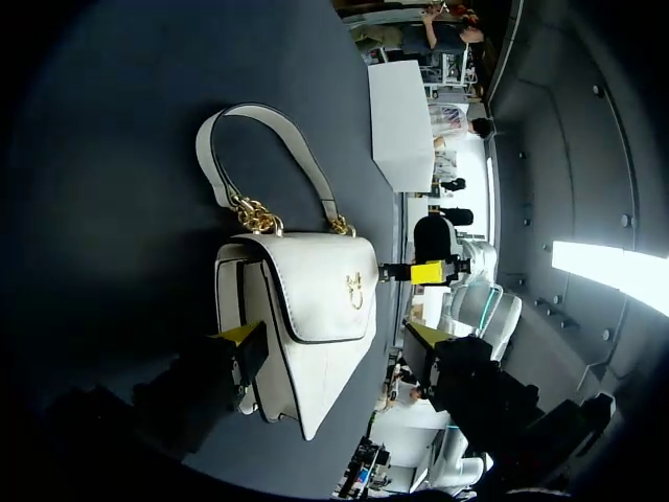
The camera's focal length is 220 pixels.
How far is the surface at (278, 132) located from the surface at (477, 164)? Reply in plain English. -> The segment joining the surface at (278, 132) and the surface at (477, 164) has a length of 573.7 centimetres.
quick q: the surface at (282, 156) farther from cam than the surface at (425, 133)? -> No.
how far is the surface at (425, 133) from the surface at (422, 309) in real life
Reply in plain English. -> The surface at (422, 309) and the surface at (425, 133) are 477.1 centimetres apart.
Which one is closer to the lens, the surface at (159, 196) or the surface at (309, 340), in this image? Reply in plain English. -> Of the surface at (159, 196) and the surface at (309, 340), nearest the camera position is the surface at (159, 196).
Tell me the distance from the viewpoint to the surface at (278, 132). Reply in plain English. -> From the viewpoint of this photo, the surface at (278, 132) is 16.8 centimetres away.
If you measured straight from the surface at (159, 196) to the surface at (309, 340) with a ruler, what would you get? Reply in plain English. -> The Euclidean distance from the surface at (159, 196) to the surface at (309, 340) measures 11.6 centimetres.
